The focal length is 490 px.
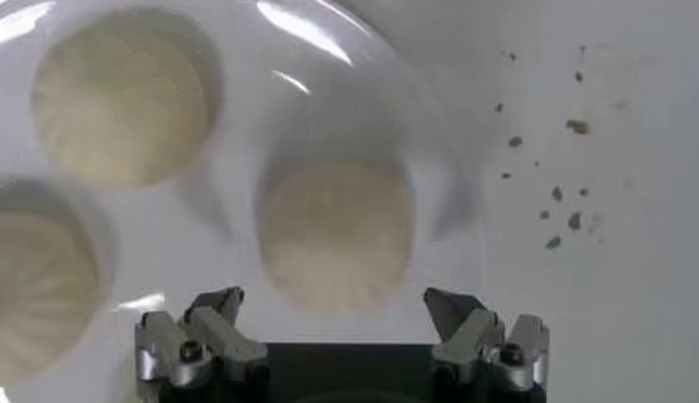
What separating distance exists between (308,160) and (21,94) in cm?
14.6

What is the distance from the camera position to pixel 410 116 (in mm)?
257

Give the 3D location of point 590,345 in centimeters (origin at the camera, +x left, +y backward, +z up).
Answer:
(-14.2, -30.1, -8.5)

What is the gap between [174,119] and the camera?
0.236m

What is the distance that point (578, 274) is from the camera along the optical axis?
29.7cm

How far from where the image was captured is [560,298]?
0.296 meters

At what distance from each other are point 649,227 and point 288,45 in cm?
23.9

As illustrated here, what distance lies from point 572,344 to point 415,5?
21.8cm

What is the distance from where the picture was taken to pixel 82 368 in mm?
242

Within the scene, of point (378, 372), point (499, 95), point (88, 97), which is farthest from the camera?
point (499, 95)

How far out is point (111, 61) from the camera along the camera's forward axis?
8.89 inches

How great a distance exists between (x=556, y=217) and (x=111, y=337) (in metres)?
0.256

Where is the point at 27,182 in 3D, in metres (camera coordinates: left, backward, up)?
(0.162, -0.231, 0.009)

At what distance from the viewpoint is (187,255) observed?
251 mm

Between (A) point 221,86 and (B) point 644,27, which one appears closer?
(A) point 221,86

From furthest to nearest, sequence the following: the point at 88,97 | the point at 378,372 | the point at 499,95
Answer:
the point at 499,95 > the point at 88,97 > the point at 378,372

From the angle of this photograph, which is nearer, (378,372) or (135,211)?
(378,372)

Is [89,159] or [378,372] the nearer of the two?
[378,372]

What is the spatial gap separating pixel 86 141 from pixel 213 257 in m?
0.087

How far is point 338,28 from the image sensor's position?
234 millimetres

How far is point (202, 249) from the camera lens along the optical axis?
252 mm

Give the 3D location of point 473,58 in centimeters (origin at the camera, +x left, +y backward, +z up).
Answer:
(-7.0, -27.9, 8.2)

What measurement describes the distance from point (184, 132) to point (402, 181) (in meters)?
0.118
